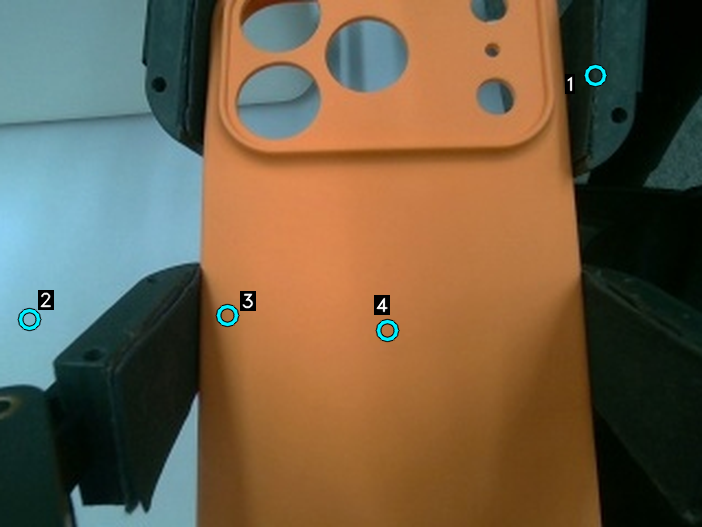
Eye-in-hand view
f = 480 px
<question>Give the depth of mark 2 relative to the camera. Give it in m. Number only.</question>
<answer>0.223</answer>
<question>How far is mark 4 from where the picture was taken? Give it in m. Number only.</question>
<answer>0.084</answer>
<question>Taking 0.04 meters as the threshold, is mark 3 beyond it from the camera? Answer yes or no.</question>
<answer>Yes.</answer>
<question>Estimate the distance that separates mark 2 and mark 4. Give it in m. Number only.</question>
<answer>0.214</answer>
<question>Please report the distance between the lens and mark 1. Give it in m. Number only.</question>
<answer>0.086</answer>
